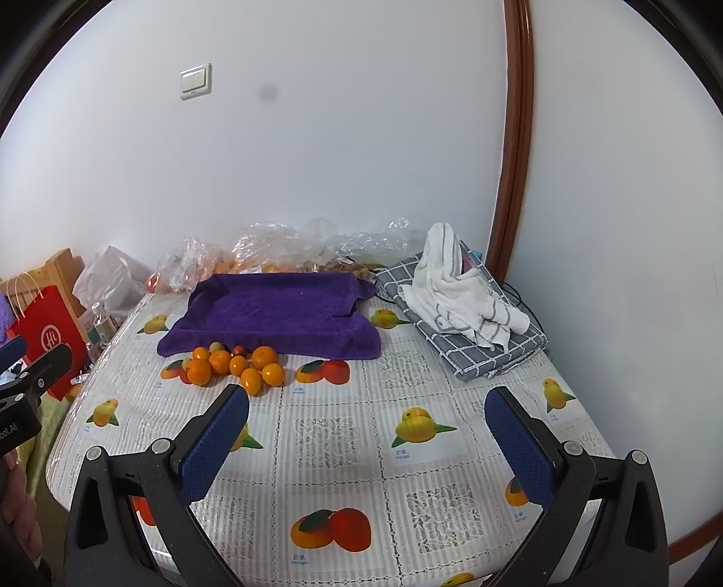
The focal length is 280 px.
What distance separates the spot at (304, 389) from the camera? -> about 37.9 centimeters
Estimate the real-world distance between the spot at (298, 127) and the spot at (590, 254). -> about 67.7 centimeters
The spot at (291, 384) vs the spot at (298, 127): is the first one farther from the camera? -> nope
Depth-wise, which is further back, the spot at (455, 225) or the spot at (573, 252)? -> the spot at (455, 225)
